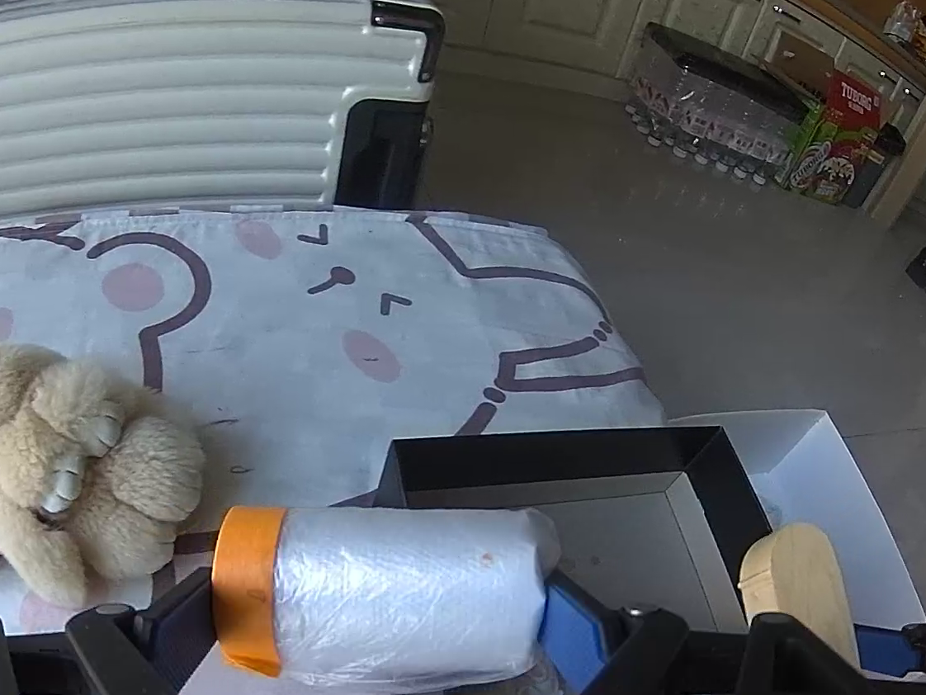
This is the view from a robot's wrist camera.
**Should a person facing the camera turn right to look at the plush toy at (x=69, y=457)?**
yes

**If both were the same real size, which would look bigger in the photo: the plastic-wrapped roll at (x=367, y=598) or the plush toy?**
the plastic-wrapped roll

**Pushed sideways the short way to the frame's border, which border does the suitcase at (x=206, y=81) hit, right or left?**
left

**If the frame stays fixed, which way must the picture move to put the plush toy in the centre, left or right?**
right

**If an object sitting exactly at the photo's centre swapped places with the suitcase at (x=206, y=81), which way would the suitcase at (x=206, y=81) move, left or right?**
right

**If you spun the picture half a turn, which of the plush toy or the plastic-wrapped roll would sit higher in the frame?**
the plastic-wrapped roll

